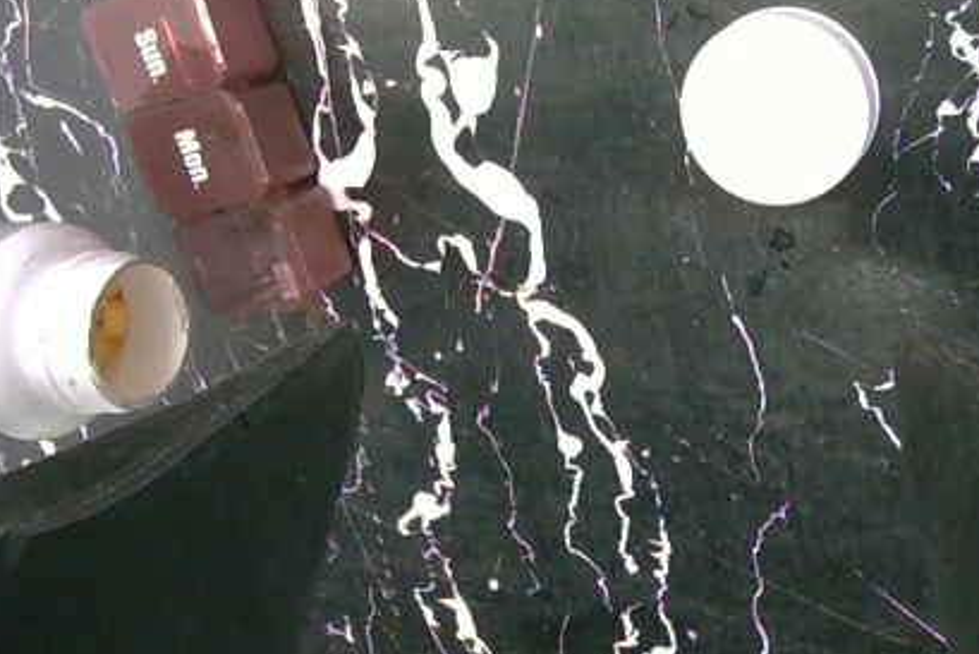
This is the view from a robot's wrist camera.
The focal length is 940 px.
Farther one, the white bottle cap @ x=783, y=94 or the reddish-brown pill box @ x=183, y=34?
reddish-brown pill box

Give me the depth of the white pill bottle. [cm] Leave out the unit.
19.6

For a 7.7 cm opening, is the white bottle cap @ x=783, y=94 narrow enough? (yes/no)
yes

